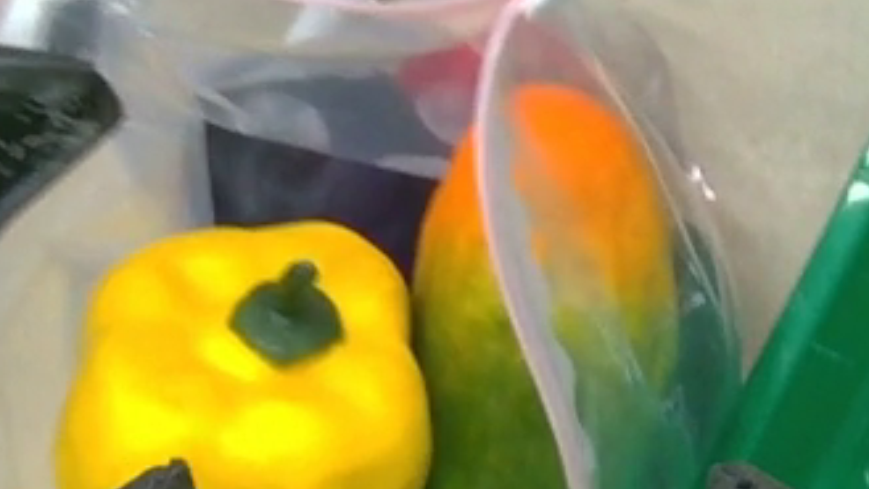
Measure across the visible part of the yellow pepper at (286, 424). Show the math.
Physical size ~ 6.8 cm
Edge pixels: (59, 439), (426, 415)
Size in the image = sqrt((426 - 59)**2 + (439 - 415)**2) = 368 px
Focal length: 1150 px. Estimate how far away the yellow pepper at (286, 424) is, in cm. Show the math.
Depth = focal length * physical size / size in the image = 1150 * 6.8 / 368 = 21.2 cm
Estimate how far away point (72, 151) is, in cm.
20.3
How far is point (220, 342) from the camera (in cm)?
21.4
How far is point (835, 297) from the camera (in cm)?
31.7
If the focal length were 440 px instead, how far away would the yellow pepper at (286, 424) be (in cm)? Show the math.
Depth = focal length * physical size / size in the image = 440 * 6.8 / 368 = 8.1 cm
